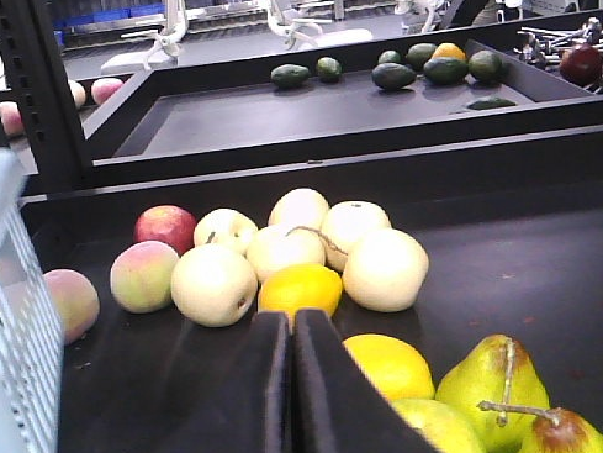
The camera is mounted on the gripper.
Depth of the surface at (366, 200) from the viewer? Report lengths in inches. 32.4 in
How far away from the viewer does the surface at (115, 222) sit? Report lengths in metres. 0.834 m
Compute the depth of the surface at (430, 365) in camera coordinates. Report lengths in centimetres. 52.7 cm
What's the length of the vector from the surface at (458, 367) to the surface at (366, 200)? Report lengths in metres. 0.408 m
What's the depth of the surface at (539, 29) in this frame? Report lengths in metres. 1.529 m
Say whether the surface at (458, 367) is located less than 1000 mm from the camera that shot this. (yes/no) yes
